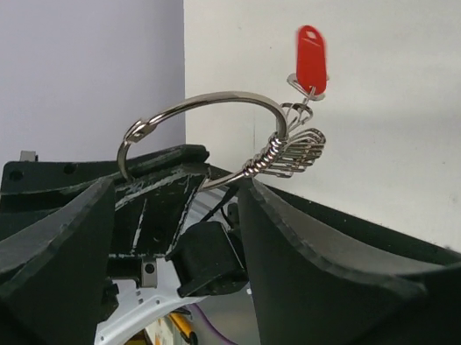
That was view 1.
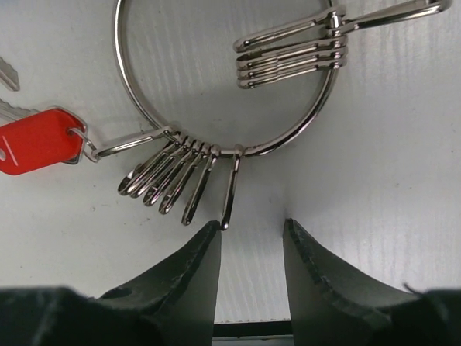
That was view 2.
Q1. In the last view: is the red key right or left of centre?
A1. Left

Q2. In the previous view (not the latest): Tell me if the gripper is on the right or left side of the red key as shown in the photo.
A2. Left

